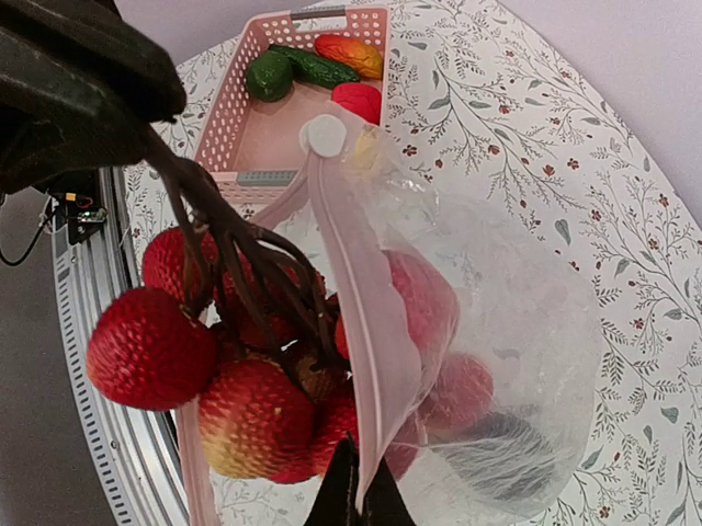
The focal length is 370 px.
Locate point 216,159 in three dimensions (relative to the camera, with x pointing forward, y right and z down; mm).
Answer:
(419, -164, -122)

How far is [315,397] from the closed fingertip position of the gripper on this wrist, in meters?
0.022

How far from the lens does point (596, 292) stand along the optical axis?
13.92 inches

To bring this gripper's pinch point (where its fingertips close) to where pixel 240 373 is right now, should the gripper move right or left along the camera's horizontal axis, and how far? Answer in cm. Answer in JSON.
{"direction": "left", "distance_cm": 3.3}

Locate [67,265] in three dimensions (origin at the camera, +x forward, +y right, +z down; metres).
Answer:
(0.452, -0.431, 0.008)

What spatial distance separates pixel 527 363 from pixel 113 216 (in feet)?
1.835

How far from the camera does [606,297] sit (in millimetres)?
350

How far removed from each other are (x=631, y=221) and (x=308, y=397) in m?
0.456

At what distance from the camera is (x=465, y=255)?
36.2 cm

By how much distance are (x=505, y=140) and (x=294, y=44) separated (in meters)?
0.339

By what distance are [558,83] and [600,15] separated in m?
0.127

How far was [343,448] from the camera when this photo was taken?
0.272 ft

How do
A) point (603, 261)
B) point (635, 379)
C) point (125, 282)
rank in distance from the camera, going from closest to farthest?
point (635, 379), point (603, 261), point (125, 282)

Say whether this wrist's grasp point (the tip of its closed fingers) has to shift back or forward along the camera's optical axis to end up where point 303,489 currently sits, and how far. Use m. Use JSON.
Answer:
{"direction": "forward", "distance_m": 0.232}

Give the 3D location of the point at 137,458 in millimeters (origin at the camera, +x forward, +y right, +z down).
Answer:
(350, -255, 235)

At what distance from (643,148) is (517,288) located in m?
0.315

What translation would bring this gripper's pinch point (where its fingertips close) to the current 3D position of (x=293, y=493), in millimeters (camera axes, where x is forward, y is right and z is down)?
(232, -61, 184)

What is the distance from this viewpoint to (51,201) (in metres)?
0.502

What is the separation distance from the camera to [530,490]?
286 mm

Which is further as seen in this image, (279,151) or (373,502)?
(279,151)

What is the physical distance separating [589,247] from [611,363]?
134mm

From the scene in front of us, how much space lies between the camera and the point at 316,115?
470 millimetres

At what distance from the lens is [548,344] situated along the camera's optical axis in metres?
0.325

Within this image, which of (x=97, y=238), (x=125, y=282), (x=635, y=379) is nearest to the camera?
(x=635, y=379)

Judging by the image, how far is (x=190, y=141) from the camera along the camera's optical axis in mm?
491

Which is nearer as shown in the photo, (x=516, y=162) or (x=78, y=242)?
(x=516, y=162)

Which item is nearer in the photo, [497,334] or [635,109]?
[497,334]
